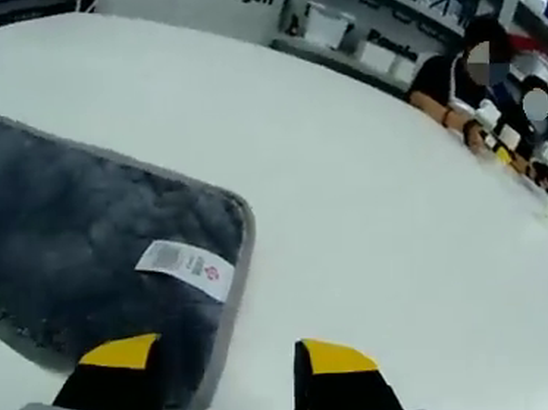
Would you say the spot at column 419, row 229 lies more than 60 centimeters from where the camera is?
no
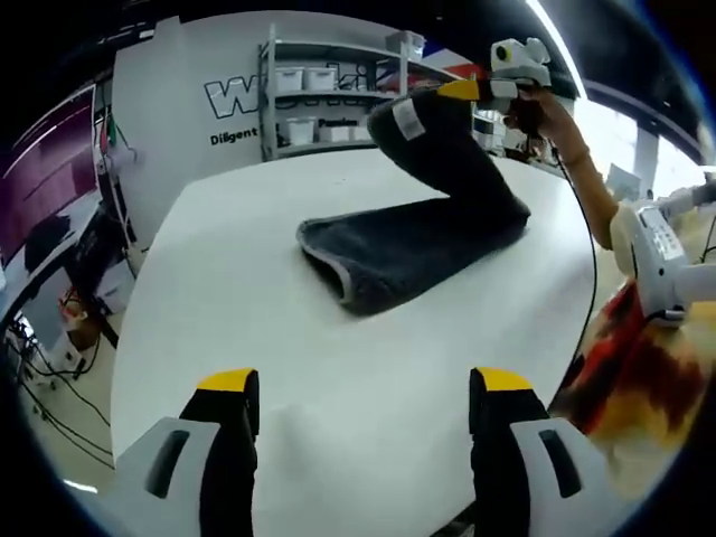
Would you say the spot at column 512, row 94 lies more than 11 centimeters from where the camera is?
yes
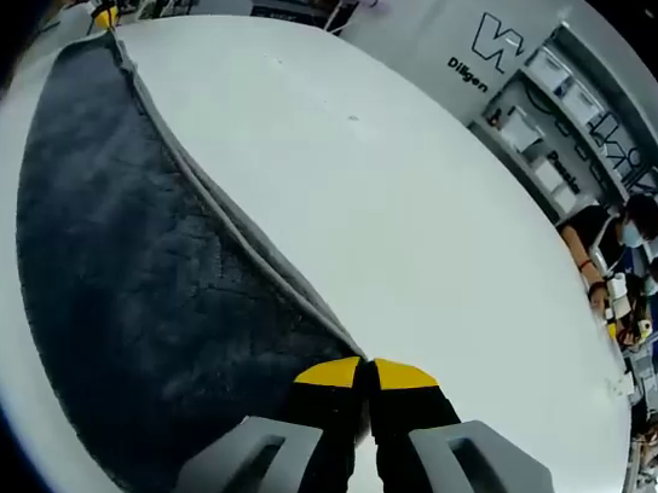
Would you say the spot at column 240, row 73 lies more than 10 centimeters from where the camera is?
yes
